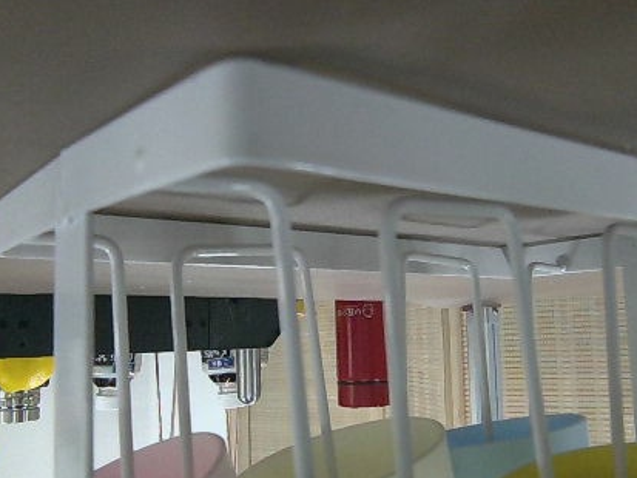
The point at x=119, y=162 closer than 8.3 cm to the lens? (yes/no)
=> No.
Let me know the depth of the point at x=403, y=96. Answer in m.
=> Roughly 0.114 m.
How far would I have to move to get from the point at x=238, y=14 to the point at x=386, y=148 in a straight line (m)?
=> Roughly 0.033 m.
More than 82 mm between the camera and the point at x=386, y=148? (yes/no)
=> Yes.
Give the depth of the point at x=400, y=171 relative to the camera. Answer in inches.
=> Roughly 4.4 in.
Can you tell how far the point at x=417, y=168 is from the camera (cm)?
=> Roughly 11.3 cm.
